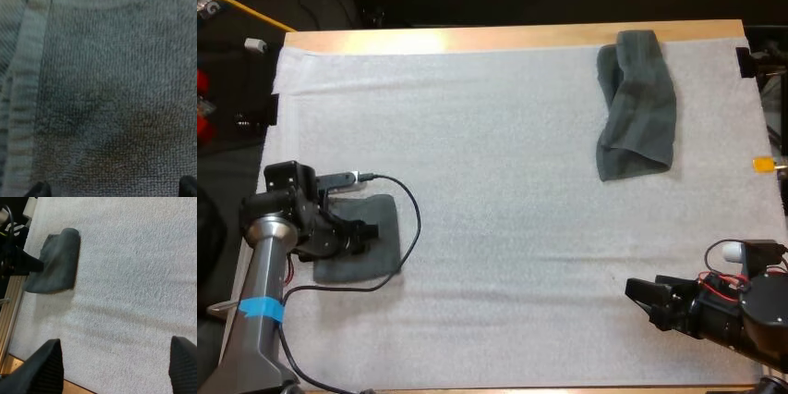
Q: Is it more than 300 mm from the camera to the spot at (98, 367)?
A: yes
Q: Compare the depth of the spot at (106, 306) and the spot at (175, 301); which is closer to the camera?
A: spot at (175, 301)
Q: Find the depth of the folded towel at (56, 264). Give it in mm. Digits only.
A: 575
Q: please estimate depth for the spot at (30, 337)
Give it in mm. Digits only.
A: 634
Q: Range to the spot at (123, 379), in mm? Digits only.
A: 402
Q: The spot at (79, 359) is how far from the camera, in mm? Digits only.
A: 489
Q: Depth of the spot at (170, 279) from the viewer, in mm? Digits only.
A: 390
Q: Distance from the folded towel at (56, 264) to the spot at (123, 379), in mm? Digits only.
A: 303
